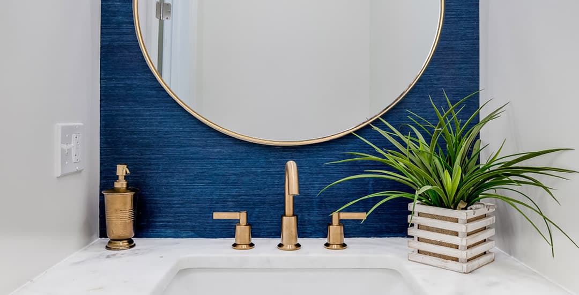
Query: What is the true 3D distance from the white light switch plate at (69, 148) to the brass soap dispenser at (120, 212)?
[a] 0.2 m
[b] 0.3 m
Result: [a]
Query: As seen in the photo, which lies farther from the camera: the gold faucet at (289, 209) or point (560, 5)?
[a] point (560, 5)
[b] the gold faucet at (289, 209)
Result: [b]
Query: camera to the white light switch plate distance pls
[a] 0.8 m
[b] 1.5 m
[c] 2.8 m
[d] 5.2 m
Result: [b]
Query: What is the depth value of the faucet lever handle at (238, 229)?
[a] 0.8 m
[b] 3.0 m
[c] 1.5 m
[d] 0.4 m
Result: [c]
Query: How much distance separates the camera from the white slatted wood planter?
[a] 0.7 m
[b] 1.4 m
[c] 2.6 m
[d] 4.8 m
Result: [b]
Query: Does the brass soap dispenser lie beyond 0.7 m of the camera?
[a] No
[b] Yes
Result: [b]
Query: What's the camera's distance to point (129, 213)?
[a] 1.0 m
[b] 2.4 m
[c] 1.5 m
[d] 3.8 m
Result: [c]
